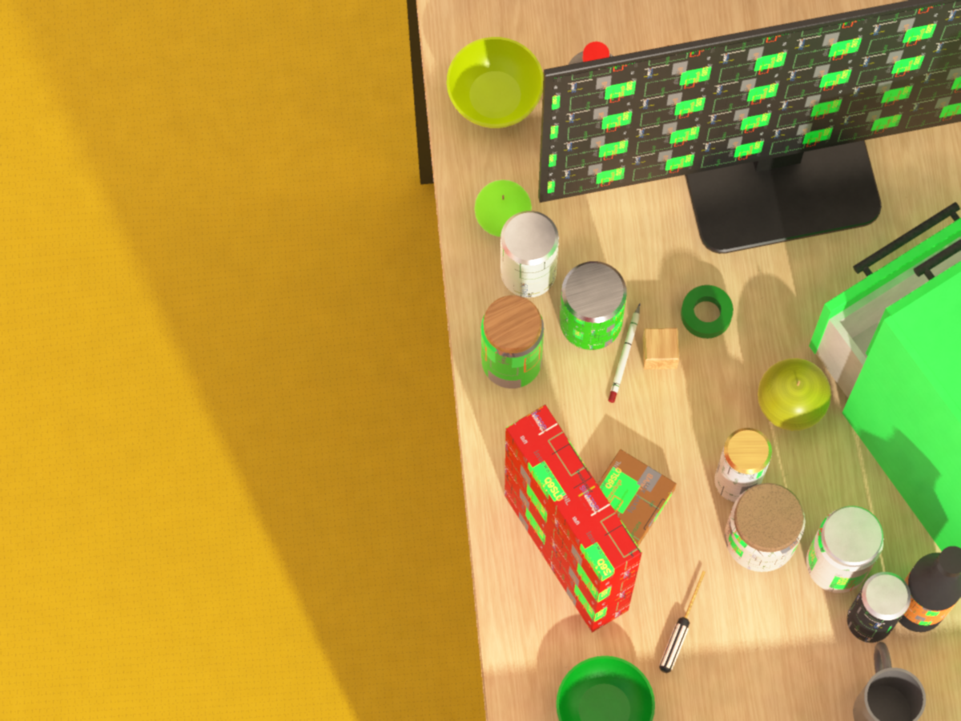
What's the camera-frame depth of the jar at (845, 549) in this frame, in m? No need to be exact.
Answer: 2.8
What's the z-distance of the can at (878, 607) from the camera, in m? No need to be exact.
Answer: 2.8
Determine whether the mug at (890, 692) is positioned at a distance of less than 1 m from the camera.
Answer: No
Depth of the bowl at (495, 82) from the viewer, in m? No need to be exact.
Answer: 3.1
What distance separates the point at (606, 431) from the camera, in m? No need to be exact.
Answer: 3.0
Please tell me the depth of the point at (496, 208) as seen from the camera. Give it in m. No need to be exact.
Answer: 3.0
